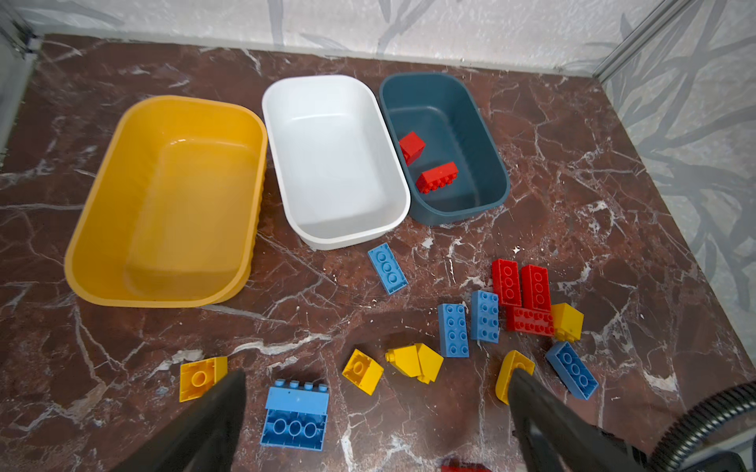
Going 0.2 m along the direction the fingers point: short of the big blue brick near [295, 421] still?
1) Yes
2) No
2)
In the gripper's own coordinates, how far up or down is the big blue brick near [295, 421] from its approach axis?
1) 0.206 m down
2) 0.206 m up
1)
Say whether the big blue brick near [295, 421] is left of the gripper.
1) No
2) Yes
2)
